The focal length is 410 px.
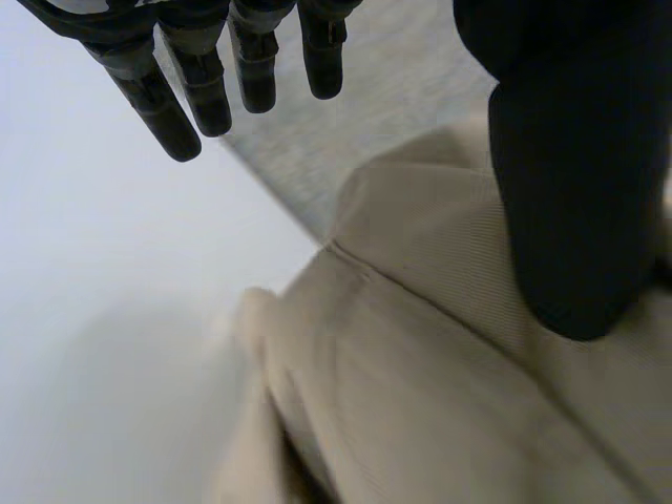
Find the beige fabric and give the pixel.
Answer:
(421,366)

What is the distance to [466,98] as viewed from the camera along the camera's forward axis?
19.29 inches

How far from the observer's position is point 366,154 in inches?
20.38

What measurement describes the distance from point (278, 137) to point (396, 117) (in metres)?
0.15

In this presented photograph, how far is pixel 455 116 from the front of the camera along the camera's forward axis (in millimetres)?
497

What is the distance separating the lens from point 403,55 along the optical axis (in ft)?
1.56

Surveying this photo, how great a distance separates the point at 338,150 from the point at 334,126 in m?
0.03

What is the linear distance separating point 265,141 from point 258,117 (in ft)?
0.10

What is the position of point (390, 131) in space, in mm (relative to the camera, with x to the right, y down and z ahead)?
(65, -153, 508)

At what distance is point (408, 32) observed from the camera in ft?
1.54

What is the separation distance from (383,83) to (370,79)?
0.67 inches

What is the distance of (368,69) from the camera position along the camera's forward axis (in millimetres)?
484

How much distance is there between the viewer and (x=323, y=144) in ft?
1.69

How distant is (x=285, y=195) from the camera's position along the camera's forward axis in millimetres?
540

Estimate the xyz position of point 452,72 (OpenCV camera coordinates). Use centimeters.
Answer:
(13.5, -21.4, 48.1)
